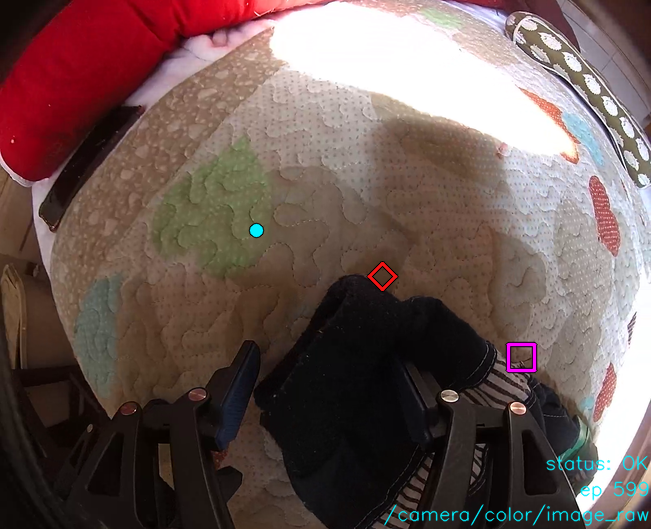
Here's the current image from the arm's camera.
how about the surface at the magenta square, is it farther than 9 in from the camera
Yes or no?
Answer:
No
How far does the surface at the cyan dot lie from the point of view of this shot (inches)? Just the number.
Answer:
4.8
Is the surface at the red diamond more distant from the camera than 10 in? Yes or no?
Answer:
No
